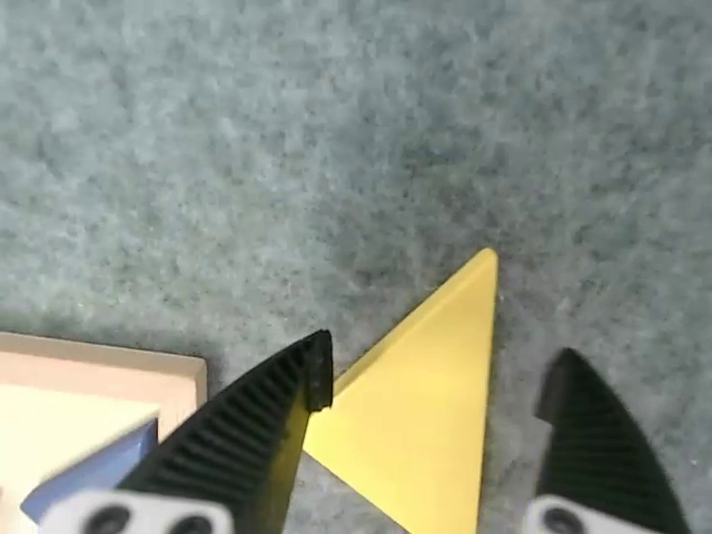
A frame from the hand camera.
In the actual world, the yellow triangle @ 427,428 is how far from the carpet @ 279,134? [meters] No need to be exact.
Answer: 0.08 metres
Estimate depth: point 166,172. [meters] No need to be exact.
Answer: 0.11 metres
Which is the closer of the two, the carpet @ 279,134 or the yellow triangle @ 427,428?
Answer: the carpet
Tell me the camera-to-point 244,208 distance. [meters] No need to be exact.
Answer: 0.12 metres
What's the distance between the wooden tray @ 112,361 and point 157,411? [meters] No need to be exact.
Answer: 0.02 metres
